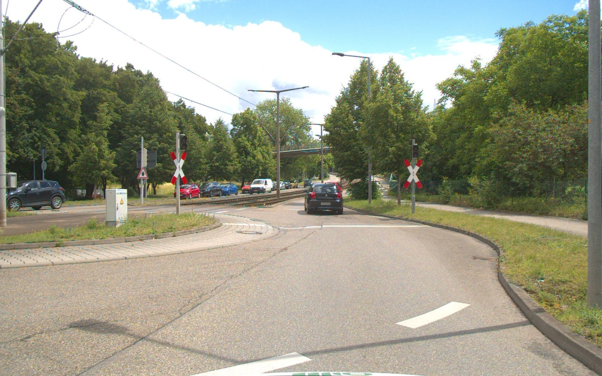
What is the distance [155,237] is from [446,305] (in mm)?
8135

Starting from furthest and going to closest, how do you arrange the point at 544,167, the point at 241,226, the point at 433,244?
the point at 544,167 > the point at 241,226 > the point at 433,244

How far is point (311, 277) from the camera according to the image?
8.31 metres

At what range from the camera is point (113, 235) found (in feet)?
40.4

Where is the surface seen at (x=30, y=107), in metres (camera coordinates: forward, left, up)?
(41.35, 22.46, 6.02)

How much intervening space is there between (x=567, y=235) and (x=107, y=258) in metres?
10.6

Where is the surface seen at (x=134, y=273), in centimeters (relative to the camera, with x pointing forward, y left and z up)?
(839, 284, -140)

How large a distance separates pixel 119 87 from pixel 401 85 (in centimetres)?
3783

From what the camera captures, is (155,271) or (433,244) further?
(433,244)

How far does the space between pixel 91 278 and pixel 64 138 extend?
1781 inches

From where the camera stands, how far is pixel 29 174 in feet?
175

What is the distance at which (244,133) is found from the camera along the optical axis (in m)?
78.2

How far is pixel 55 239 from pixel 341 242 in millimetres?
7134

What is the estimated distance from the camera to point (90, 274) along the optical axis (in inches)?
324

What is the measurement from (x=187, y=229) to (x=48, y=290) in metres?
7.09

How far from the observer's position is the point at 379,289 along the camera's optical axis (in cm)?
747

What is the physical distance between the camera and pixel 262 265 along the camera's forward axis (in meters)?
9.31

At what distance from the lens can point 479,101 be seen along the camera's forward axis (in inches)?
1231

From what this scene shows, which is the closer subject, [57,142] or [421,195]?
[421,195]

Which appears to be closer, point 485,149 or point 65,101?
point 485,149

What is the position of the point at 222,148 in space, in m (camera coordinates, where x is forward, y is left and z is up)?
(68.60, 11.36, 4.74)

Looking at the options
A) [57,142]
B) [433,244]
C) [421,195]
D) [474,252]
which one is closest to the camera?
[474,252]

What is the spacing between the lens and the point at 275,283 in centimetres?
781
